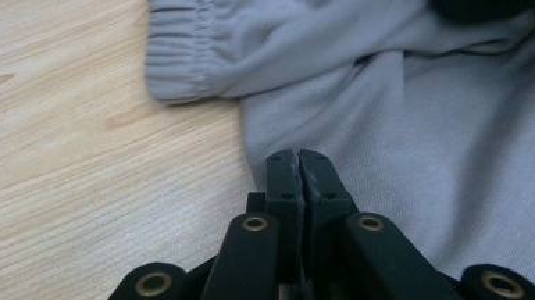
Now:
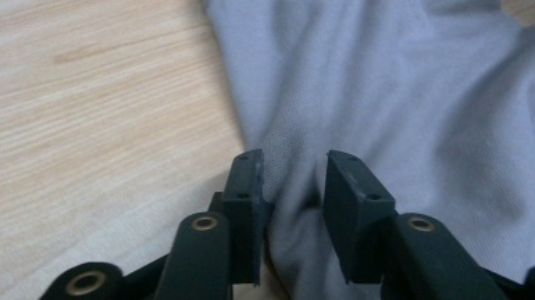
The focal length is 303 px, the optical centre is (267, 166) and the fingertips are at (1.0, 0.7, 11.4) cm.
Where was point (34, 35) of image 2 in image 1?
[85, 93]
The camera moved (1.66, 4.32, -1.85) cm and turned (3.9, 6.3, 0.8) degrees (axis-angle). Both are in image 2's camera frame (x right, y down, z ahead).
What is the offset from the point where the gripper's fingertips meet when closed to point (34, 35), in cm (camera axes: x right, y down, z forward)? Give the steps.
Same point in image 1: (85, 93)
Lens distortion: small
Without the rotation = (85, 93) rotated by (-3.9, -6.3, -0.8) degrees = (38, 113)
Parallax in y = 113 - 35 = 78 px
Pixels from centre = 113 - 166 = -53 px
Depth = (focal length * move down - pixels from centre * move ahead) / parallax = (303 * 4.32 - (-53) * (-1.85)) / 78 = (1308.96 - 98.05) / 78 = 1210.91 / 78 = 15.5 cm
Right of the camera: about -12.1 cm
Down from the camera: about -6.8 cm
Offset = (right, down, depth) - fingertips = (-12.1, -6.8, 15.5) - (1.0, 0.7, 11.4) = (-13.1, -7.5, 4.1) cm
Is that point where the fingertips would close? no
